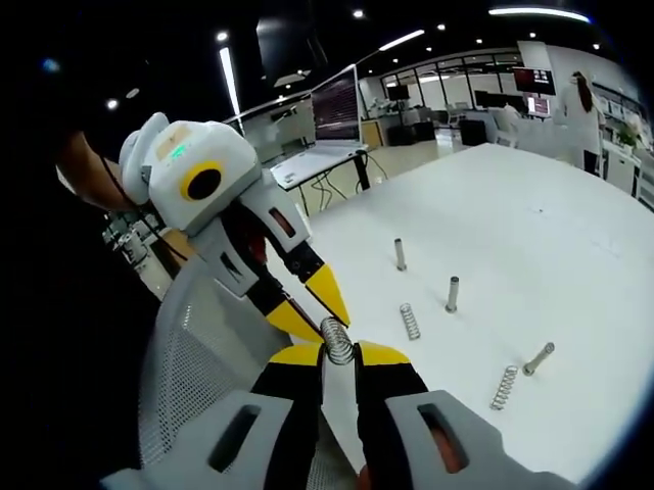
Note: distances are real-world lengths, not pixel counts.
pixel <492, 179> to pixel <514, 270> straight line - 0.411 m.
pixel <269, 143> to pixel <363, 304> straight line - 6.256 m.
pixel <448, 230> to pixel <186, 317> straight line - 0.469 m.
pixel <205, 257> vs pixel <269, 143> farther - Pixel <269, 143>.
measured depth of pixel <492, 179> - 0.518 m.
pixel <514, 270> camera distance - 0.259 m.
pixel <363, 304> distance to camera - 0.318 m.
